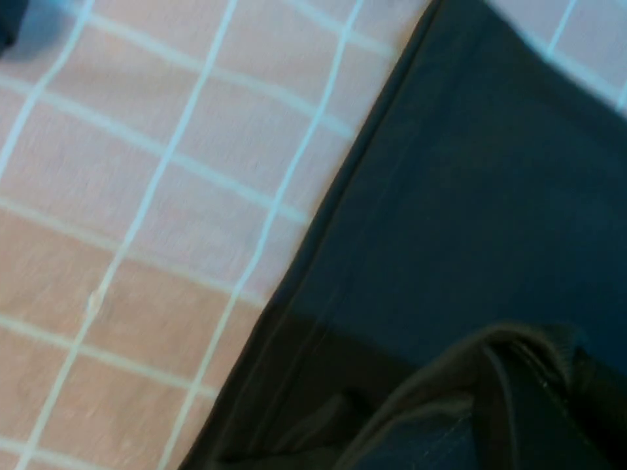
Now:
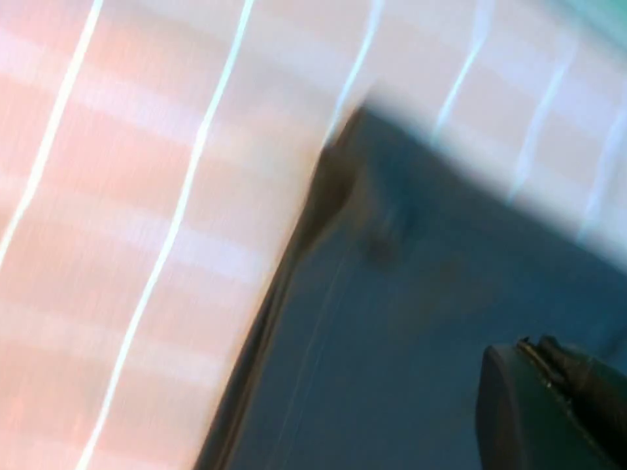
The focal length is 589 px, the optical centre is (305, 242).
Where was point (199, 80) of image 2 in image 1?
out of view
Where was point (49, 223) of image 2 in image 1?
[222, 94]
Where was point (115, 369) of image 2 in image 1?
[264, 226]
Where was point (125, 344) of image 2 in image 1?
[274, 205]
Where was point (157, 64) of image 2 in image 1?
out of view
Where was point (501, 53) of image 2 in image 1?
out of view
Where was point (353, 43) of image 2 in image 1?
out of view
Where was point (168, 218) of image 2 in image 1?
[315, 102]
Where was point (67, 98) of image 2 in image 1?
out of view
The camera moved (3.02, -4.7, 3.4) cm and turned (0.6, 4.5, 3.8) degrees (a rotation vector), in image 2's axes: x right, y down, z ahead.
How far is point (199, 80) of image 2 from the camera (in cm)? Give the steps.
Same point in image 1: out of view, so can't triangulate
Estimated depth ~ 21.6 cm
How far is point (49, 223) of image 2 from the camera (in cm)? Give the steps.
Same point in image 1: (222, 94)
Lens distortion: small
Corrected for the turn = (222, 94) rotated by (-0.6, -4.5, -3.8) degrees = (165, 106)
Shift in y = 106 - 223 = -117 px
Pixels from centre = 106 - 242 = -136 px
Depth = (focal length * move down - pixels from centre * move ahead) / shift = (589 * (-4.7) - (-136) * 3.4) / (-117) = (-2768.3 - (-462.4)) / (-117) = -2305.9 / (-117) = 19.7 cm
